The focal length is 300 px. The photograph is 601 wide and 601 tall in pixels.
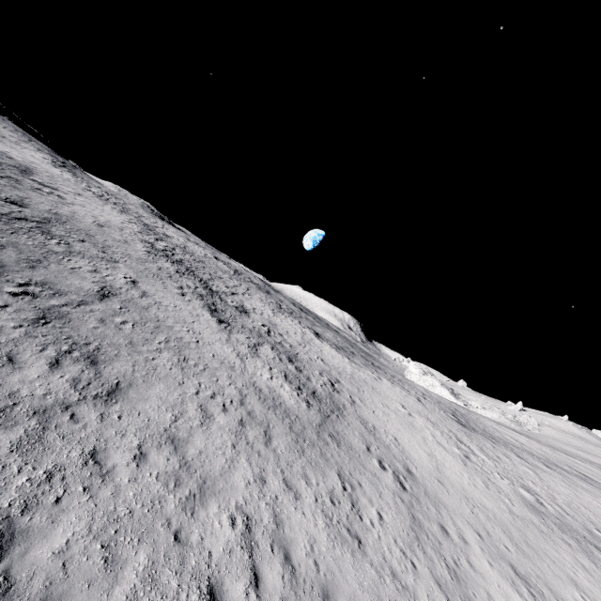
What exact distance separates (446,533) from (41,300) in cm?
1858

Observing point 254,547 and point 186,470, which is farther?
point 186,470

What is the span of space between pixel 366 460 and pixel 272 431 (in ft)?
17.0

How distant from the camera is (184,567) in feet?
20.8

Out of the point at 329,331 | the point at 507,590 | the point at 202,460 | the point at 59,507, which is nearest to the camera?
the point at 59,507

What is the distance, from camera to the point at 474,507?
15219 mm

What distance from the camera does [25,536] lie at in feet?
17.7

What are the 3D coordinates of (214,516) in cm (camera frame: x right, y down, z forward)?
(-220, 553, 771)

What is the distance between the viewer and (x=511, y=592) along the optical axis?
428 inches

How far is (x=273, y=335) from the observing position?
2630 centimetres

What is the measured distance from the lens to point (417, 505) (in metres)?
13.0

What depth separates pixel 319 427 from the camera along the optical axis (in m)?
14.9

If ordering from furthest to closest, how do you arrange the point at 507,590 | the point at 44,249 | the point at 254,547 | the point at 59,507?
the point at 44,249, the point at 507,590, the point at 254,547, the point at 59,507

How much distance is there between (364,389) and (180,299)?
16443 millimetres

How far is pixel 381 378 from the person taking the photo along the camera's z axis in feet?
112

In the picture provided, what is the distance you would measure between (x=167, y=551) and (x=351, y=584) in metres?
5.02

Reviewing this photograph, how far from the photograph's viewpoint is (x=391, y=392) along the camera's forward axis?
29672 millimetres

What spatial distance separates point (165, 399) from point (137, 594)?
574 cm

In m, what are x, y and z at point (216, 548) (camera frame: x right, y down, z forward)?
(-1.96, 5.80, 7.01)

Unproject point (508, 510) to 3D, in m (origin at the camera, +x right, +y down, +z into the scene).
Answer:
(11.54, 11.64, 16.67)

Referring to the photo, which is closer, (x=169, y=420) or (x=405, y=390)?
(x=169, y=420)

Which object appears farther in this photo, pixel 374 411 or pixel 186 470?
pixel 374 411

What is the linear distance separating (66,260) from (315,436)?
15.9 m
